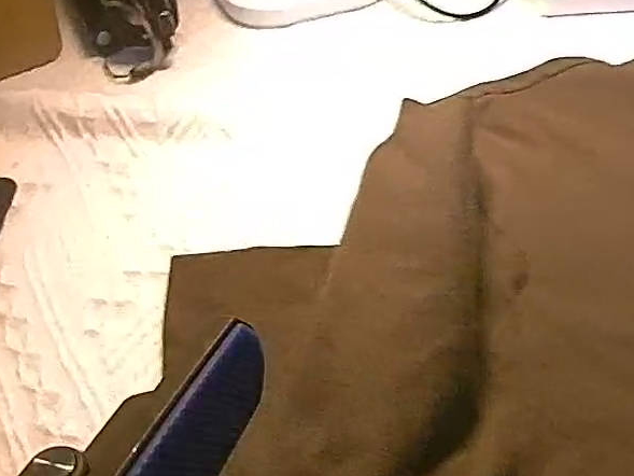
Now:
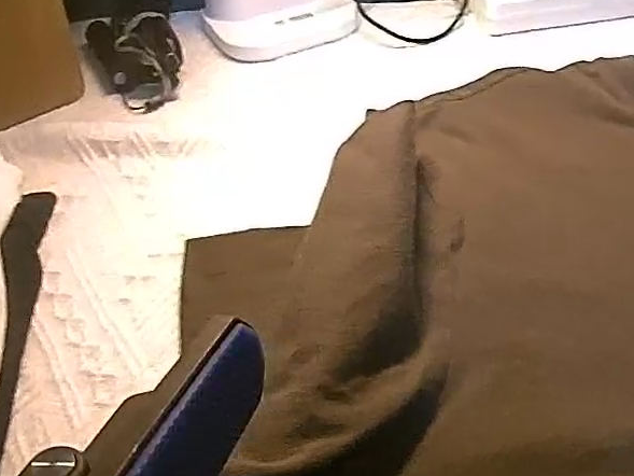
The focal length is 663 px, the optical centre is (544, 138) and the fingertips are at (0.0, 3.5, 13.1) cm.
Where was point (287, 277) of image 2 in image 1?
[304, 315]
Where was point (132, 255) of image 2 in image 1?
[105, 270]
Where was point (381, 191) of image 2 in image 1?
[433, 214]
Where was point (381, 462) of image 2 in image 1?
out of view
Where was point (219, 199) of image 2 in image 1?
[217, 201]
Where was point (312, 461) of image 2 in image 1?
out of view
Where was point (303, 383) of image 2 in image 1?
out of view
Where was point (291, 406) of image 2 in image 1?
out of view
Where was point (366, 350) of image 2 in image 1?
[421, 442]
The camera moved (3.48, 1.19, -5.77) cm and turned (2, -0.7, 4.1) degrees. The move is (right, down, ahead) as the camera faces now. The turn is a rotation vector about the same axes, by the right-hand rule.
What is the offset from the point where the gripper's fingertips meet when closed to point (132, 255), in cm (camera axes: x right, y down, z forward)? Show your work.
Same point in image 1: (105, 270)
Lens distortion: too large to triangulate
Depth by eye ≈ 25.0 cm
Right of the camera ≈ -18.3 cm
Down from the camera ≈ 5.2 cm
From the fingertips = (right, down, depth) − fingertips = (-18.3, 5.2, 25.0) − (0.0, 3.5, 13.1) = (-18.3, 1.7, 11.9) cm
Is that point where the fingertips would close? no
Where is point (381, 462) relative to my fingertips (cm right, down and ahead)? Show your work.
Same point in image 1: out of view, so can't triangulate
Depth by eye ≈ 18.4 cm
Right of the camera ≈ -5.1 cm
Down from the camera ≈ 10.1 cm
From the fingertips = (right, down, depth) − fingertips = (-5.1, 10.1, 18.4) − (0.0, 3.5, 13.1) = (-5.1, 6.6, 5.3) cm
Is that point where the fingertips would close? no
